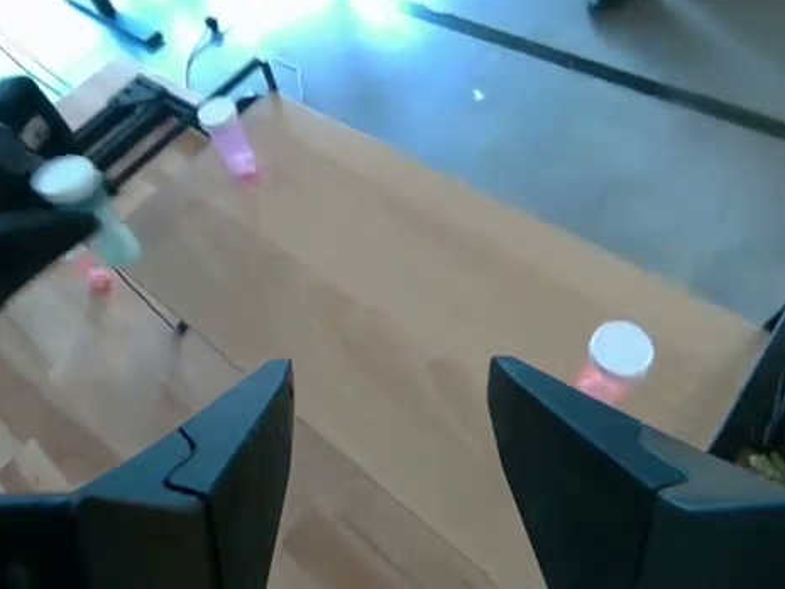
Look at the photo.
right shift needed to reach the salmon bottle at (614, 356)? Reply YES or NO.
YES
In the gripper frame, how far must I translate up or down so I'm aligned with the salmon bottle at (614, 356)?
down by 0.061 m
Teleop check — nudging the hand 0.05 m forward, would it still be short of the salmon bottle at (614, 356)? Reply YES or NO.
YES
